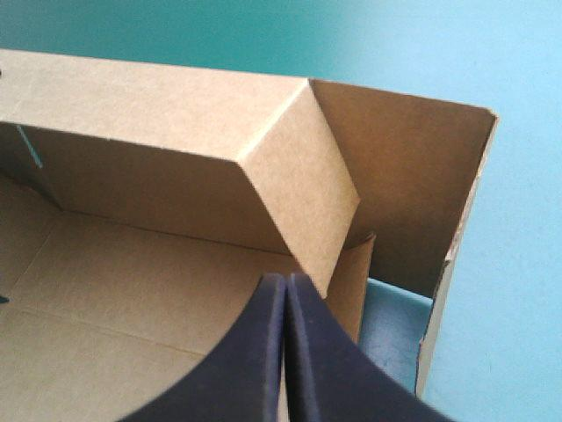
Has point (240, 45) got more than 1 metre of space between it and the camera? True or false?
=> False.
So how far away from us is point (408, 350) in this picture? Round it.
=> Approximately 0.34 metres.
Is the distance from the camera to point (430, 236) smaller than the distance from the camera to point (152, 277)? True or false?
=> True.
